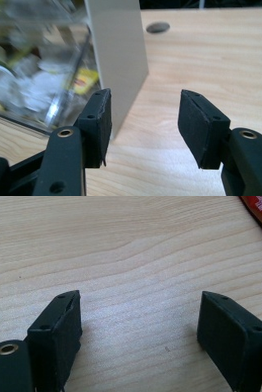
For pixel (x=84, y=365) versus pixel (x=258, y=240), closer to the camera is pixel (x=84, y=365).
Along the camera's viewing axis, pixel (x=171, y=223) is 5.9 inches out.
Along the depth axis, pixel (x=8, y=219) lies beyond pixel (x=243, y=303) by 0.9 inches.
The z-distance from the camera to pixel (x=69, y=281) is 4.9 inches.
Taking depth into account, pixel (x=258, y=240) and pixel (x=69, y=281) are 4.8 inches apart.
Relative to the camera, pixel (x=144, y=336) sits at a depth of 4.3 inches.
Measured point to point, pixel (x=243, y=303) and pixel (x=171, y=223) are 2.7 inches apart.
